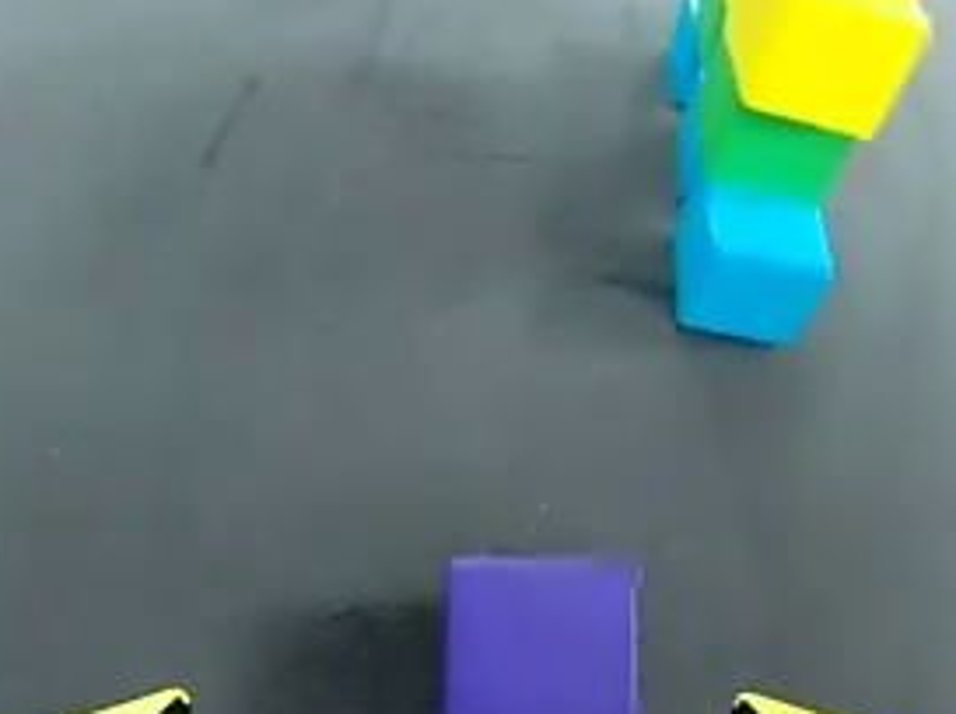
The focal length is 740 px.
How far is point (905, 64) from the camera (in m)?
0.106
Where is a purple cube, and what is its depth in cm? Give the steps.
Pixel: (544, 638)
Edge pixels: (446, 654), (635, 654)
Apparent size = 635 − 446 = 189 px
True size ≈ 3.0 cm
Depth = focal length × true size ÷ apparent size = 740 × 3.0 ÷ 189 = 11.7 cm
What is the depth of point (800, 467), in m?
0.161
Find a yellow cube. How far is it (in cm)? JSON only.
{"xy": [824, 36], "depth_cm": 10.6}
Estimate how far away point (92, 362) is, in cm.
16.2
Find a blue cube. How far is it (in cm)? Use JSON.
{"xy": [754, 271], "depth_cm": 15.2}
